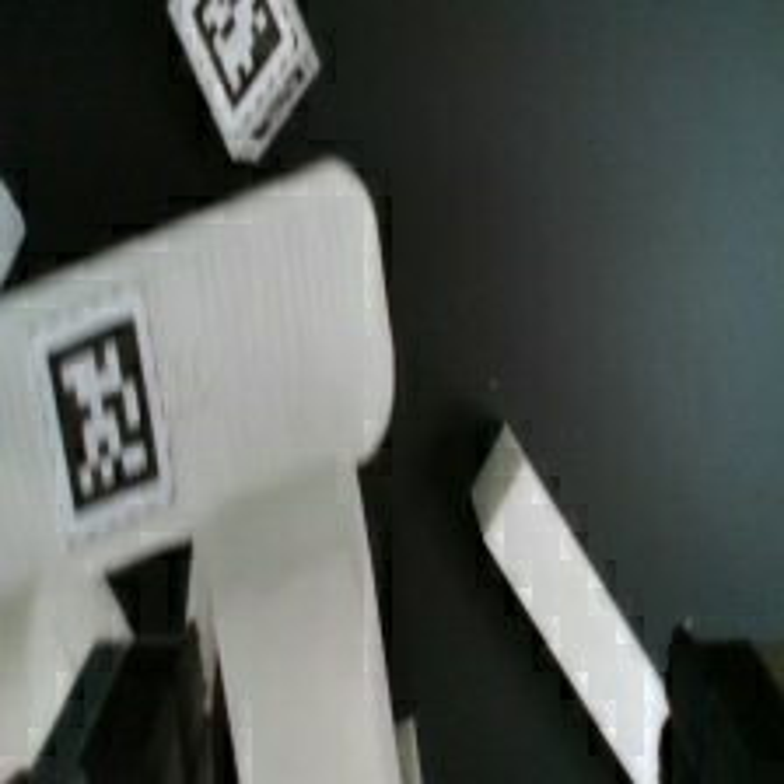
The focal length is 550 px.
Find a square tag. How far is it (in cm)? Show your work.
Location: (96, 369)
Edges: (50, 424), (161, 407)
Apparent span = √((161 − 50)² + (424 − 407)²) = 112 px
Physical span ≈ 2.4 cm
Depth = focal length × physical span ÷ apparent span = 550 × 2.4 ÷ 112 = 11.8 cm
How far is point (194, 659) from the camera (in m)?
0.08
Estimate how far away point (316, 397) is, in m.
0.12
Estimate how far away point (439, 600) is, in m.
0.22
